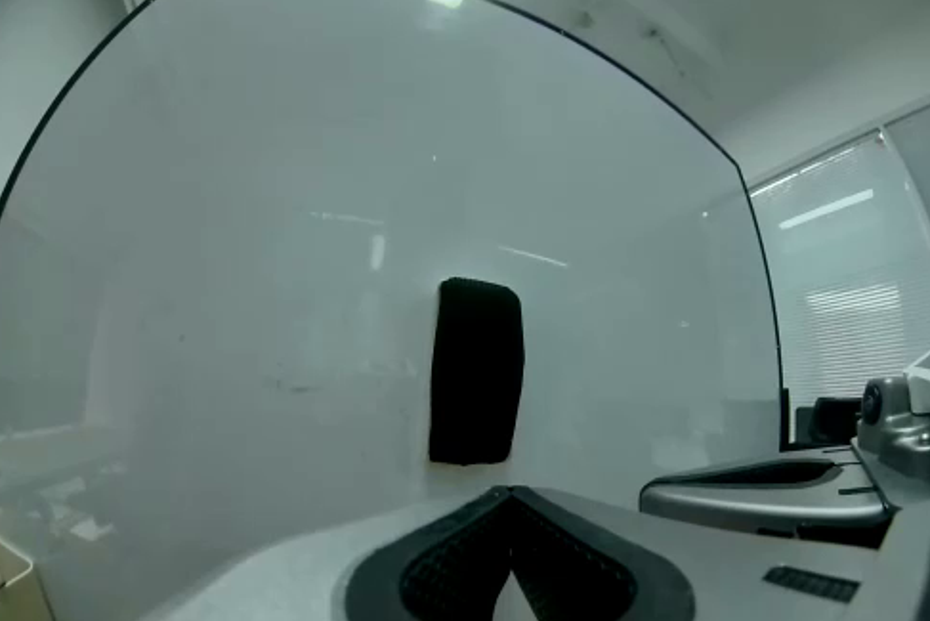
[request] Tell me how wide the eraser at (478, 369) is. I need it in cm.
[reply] 5.8 cm.
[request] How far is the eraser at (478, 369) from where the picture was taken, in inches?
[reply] 7.1 in.
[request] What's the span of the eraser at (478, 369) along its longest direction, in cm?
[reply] 12.0 cm.
